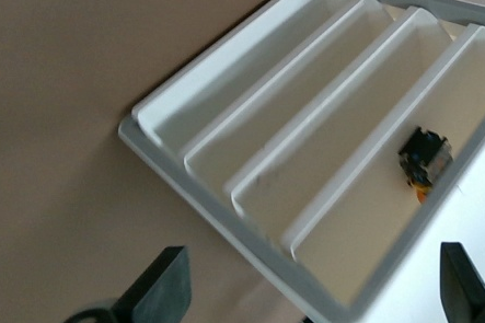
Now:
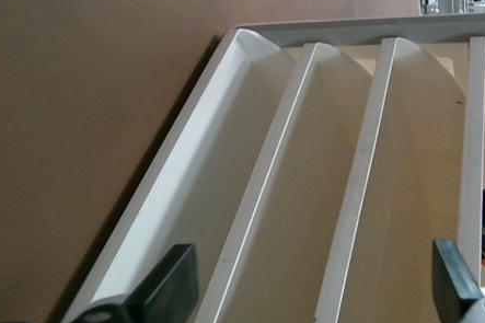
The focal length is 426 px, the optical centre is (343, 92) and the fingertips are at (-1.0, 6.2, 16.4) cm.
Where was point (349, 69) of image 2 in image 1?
[385, 23]
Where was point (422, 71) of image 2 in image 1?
[431, 40]
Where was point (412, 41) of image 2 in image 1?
[433, 14]
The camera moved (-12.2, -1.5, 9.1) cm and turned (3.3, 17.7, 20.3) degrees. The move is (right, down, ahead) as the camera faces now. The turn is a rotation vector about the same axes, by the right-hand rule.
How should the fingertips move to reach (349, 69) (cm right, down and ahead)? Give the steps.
Same point in image 1: (385, 23)
Lens distortion: small
Corrected for the turn = (385, 23) rotated by (-3.3, -17.7, -20.3) degrees = (232, 59)
Disparity in x = 232 − 349 = -117 px
Pixels from centre = 232 − 343 = -111 px
Depth = (focal length × move right − pixels from centre × move ahead) / disparity = (426 × (-12.2) − (-111) × 9.1) / (-117) = (-5197.2 − (-1010.1)) / (-117) = -4187.1 / (-117) = 35.8 cm
Right of the camera = (x − centre x) × depth / focal length = (349 − 343) × 35.8 / 426 = 0.5 cm
Down from the camera = (y − centre y) × depth / focal length = (69 − 92) × 35.8 / 426 = -1.9 cm
From the fingertips = (right, down, depth) − fingertips = (0.5, -1.9, 35.8) − (-1.0, 6.2, 16.4) = (1.5, -8.1, 19.4) cm
Would closing now pinch that exact spot? no
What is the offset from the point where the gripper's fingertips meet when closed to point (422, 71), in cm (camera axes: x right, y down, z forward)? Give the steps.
Same point in image 1: (431, 40)
Lens distortion: small
Corrected for the turn = (431, 40) rotated by (-3.3, -17.7, -20.3) degrees = (282, 61)
Disparity in x = 282 − 422 = -140 px
Pixels from centre = 282 − 343 = -61 px
Depth = (focal length × move right − pixels from centre × move ahead) / disparity = (426 × (-12.2) − (-61) × 9.1) / (-140) = (-5197.2 − (-555.1)) / (-140) = -4642.1 / (-140) = 33.2 cm
Right of the camera = (x − centre x) × depth / focal length = (422 − 343) × 33.2 / 426 = 6.2 cm
Down from the camera = (y − centre y) × depth / focal length = (71 − 92) × 33.2 / 426 = -1.6 cm
From the fingertips = (right, down, depth) − fingertips = (6.2, -1.6, 33.2) − (-1.0, 6.2, 16.4) = (7.2, -7.8, 16.8) cm
Would closing now pinch that exact spot? no
